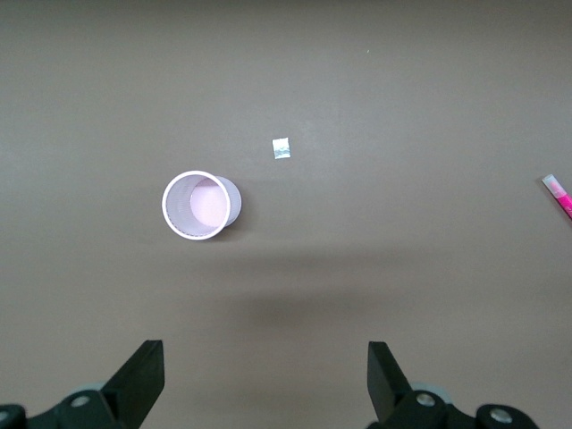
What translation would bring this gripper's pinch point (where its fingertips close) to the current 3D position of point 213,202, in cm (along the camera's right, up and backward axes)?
(-10.6, 8.7, -36.7)

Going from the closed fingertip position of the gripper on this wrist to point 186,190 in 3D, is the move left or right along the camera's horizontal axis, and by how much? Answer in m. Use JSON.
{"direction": "left", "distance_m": 0.138}

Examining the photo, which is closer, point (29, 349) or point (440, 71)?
point (440, 71)

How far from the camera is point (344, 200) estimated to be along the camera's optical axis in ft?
1.75

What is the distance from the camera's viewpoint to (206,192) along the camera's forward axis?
1.737 feet

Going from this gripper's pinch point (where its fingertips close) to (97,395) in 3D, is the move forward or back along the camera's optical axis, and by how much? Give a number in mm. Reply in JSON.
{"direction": "back", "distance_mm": 57}

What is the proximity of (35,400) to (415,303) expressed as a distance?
0.66 m

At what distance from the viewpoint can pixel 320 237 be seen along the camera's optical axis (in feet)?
1.77

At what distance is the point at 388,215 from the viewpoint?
53.2 centimetres

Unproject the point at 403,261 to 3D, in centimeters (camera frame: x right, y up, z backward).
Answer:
(17.8, -6.7, -53.8)

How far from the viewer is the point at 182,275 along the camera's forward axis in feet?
1.82

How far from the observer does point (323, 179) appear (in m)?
0.53

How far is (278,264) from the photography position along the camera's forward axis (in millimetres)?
547

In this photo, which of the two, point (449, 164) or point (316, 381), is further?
point (316, 381)

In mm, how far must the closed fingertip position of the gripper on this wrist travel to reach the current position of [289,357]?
430

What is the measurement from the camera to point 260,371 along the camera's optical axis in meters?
0.57

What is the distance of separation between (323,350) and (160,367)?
0.45 metres

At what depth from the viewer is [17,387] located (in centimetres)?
58.9

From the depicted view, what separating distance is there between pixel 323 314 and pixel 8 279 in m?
0.52

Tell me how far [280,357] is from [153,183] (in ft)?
1.13

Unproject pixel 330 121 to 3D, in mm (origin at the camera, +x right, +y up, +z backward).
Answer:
(62, 146, -521)

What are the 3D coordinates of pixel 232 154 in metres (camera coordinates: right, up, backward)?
(-0.086, 0.099, -0.532)

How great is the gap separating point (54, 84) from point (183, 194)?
0.28m

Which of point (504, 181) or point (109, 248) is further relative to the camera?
point (109, 248)

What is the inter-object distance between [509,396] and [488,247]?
0.25 meters
